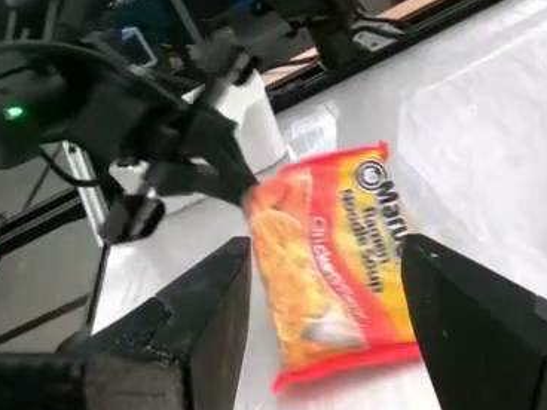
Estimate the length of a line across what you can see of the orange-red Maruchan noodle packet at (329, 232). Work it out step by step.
Actual size ≈ 13.7 cm
Endpoints: (317, 156), (351, 367)
Size in the image = √((351 - 317)² + (367 - 156)²) = 214 px
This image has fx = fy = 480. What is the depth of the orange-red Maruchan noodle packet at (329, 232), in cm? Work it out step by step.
Depth = focal length · actual size / size in the image = 480 · 13.7 / 214 = 30.7 cm
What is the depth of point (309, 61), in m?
0.72
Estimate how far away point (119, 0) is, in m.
2.52
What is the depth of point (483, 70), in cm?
51.5
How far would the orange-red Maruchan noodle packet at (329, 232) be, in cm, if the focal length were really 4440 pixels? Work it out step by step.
Depth = focal length · actual size / size in the image = 4440 · 13.7 / 214 = 284.2 cm
